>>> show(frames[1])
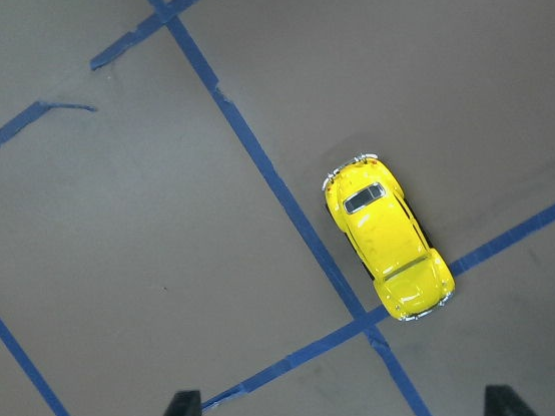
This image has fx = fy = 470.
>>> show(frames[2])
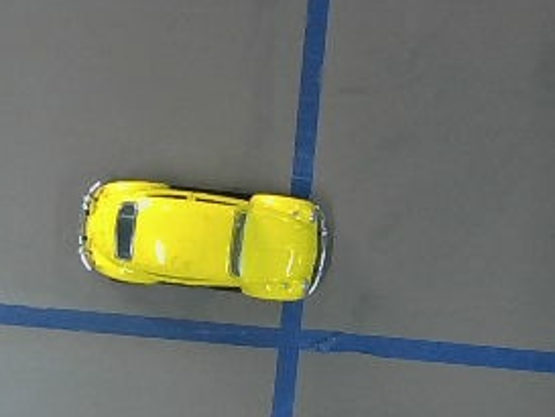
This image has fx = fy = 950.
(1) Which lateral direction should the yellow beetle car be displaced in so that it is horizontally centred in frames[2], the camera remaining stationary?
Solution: right
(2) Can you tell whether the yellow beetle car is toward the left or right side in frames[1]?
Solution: right
